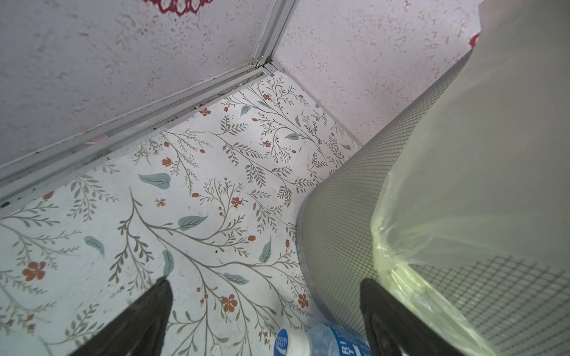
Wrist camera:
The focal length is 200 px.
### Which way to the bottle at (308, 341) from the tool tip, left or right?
The bottle at (308, 341)? right.

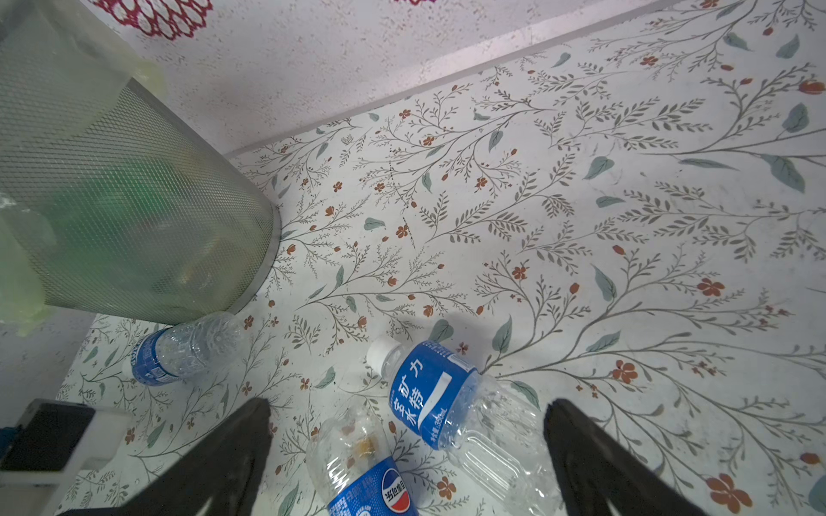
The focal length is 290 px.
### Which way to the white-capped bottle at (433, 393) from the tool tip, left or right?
The white-capped bottle at (433, 393)? right.

